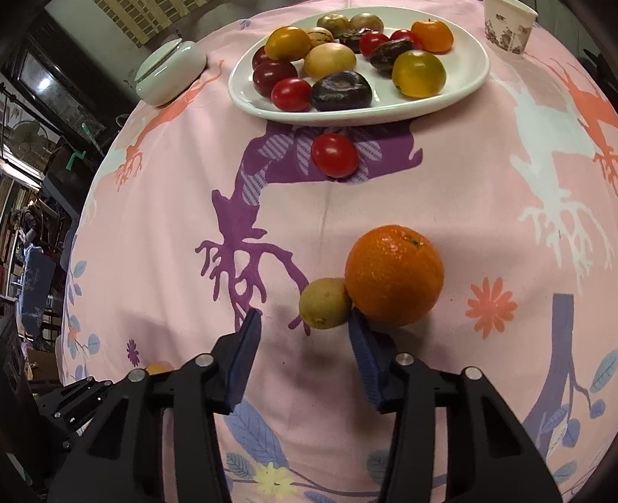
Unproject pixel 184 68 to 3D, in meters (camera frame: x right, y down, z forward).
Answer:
(-0.199, -0.295, 0.263)

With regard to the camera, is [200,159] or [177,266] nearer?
[177,266]

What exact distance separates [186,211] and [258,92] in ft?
0.416

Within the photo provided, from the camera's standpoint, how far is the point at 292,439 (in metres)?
0.113

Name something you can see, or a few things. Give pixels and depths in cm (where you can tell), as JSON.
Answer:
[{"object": "white lidded jar", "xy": [170, 72], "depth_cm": 25.2}, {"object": "white plate", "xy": [457, 77], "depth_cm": 13.7}, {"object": "loose red tomato", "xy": [334, 154], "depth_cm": 13.5}, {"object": "paper cup", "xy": [507, 26]}, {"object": "orange mandarin", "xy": [393, 275], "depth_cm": 9.1}]

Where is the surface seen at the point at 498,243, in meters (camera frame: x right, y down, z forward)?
(0.112, -0.005, 0.109)

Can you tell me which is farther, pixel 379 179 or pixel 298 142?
pixel 298 142

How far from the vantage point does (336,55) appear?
5.95 inches

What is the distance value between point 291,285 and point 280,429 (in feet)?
0.304

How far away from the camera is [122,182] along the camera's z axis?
0.866ft

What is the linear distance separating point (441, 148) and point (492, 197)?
0.155 ft

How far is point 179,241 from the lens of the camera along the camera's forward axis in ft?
0.607

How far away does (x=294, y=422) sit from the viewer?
116mm

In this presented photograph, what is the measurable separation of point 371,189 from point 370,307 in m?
0.079

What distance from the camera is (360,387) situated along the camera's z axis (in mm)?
113

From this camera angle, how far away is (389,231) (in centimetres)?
10.0

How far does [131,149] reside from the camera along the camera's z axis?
29.0cm

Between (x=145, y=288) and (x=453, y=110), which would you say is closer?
(x=453, y=110)
